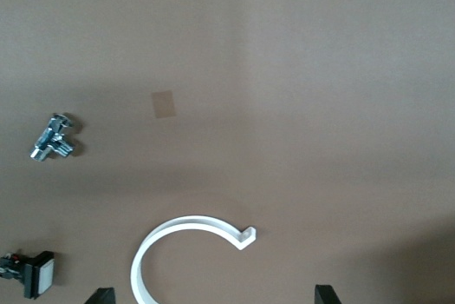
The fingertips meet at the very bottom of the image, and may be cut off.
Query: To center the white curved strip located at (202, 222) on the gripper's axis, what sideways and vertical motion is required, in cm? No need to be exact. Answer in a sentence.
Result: The gripper should go 4 cm to the left and 3 cm down.
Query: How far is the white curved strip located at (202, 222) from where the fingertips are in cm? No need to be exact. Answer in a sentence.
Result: Distance is 27 cm.
